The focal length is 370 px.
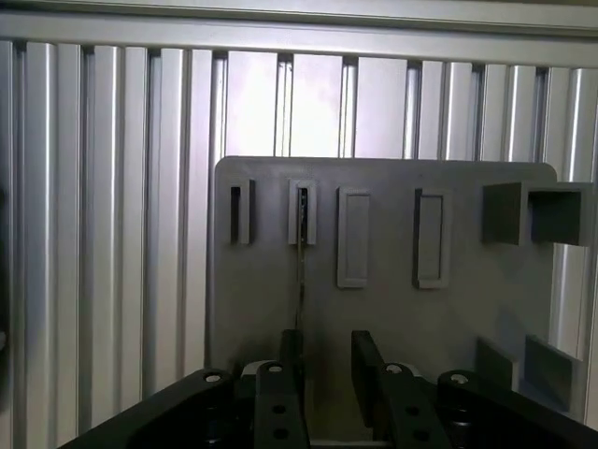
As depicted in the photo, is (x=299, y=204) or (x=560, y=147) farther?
(x=560, y=147)

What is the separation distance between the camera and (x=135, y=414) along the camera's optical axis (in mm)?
82

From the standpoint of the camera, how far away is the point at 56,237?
22.4cm

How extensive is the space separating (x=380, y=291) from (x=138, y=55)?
20.4cm

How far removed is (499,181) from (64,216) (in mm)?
266

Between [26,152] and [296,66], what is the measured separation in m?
0.173

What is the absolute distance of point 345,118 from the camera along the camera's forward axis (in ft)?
0.743

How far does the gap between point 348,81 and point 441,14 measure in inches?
2.73

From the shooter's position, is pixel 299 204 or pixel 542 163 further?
pixel 542 163

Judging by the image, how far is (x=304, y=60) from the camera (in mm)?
223

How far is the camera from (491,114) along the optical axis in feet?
0.745

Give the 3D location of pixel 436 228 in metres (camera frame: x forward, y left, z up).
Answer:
(0.214, -0.081, 0.000)

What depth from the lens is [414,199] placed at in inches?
8.67

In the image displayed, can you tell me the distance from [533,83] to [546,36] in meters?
0.030

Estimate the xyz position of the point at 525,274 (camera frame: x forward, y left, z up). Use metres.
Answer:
(0.225, -0.140, -0.028)

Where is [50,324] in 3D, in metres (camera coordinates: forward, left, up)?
(0.225, 0.153, -0.059)

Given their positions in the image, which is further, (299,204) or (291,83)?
(291,83)

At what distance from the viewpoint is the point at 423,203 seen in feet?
0.699

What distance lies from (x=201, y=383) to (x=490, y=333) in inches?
7.65

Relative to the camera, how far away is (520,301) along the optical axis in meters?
0.225

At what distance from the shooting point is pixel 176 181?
0.225 m
